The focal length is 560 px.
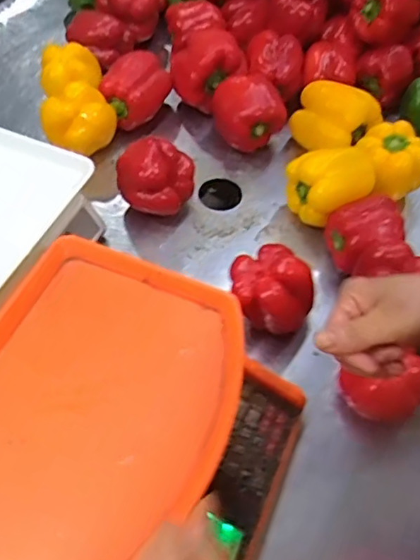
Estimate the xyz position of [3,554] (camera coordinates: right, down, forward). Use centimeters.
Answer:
(-14.6, 19.5, 40.2)

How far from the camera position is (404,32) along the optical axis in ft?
2.575

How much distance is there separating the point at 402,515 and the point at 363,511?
38 mm

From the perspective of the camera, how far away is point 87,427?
46.2cm

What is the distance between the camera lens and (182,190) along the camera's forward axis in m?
0.688

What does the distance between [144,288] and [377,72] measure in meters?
0.505

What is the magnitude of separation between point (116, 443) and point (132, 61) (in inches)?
20.65

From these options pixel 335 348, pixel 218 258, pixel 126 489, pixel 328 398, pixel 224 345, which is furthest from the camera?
pixel 218 258

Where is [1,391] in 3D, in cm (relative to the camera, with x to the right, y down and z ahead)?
(-17.3, 9.3, 47.6)

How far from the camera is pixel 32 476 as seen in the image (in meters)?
0.440

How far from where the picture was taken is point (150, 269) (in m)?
0.525

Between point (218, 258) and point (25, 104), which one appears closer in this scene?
point (218, 258)

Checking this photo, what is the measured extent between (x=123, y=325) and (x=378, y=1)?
1.914 feet

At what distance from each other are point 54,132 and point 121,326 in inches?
13.37

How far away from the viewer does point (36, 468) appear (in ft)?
1.455

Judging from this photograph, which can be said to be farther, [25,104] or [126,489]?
[25,104]

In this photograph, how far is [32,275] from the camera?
0.526m

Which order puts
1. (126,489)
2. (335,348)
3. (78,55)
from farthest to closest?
(78,55) > (126,489) > (335,348)

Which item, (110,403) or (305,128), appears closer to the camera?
(110,403)

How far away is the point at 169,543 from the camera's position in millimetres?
292

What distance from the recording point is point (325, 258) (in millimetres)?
681

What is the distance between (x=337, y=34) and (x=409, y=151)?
0.247 meters

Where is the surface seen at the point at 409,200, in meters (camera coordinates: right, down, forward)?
(0.272, -0.108, 0.744)
